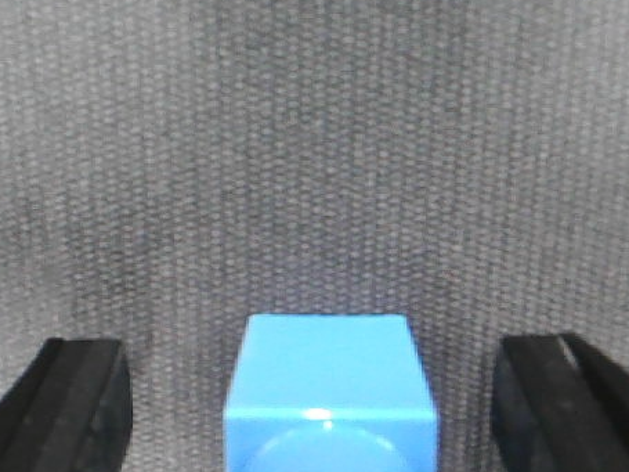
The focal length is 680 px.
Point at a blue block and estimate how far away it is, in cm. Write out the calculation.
Position in the image: (332, 420)
Endpoints: (226, 434), (436, 434)
Span in the image = 436 - 226 = 210 px
Real span ≈ 2.9 cm
Distance from the camera = focal length * real span / span in the image = 680 * 2.9 / 210 = 9.4 cm
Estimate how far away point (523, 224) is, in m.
0.12
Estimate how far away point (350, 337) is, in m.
0.12
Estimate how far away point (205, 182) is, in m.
0.12
